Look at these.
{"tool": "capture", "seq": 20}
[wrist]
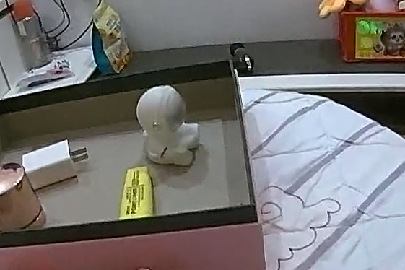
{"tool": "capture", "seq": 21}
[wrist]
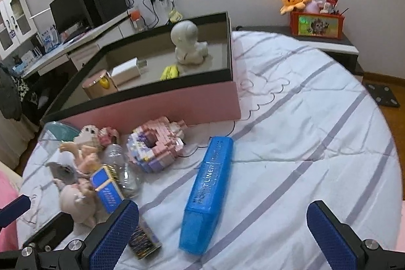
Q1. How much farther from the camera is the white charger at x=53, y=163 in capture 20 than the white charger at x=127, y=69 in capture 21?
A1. 10.9 centimeters

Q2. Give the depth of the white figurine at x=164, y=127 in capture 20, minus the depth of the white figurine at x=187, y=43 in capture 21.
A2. 11.0 centimeters

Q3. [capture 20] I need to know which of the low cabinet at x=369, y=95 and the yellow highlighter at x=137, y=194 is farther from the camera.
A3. the low cabinet

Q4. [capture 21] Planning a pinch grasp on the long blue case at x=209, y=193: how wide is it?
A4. 2.6 centimeters

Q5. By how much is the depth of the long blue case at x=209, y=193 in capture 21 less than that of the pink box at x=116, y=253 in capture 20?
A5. 14.1 centimeters

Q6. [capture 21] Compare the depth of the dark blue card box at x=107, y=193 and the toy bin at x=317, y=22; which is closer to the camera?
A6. the dark blue card box

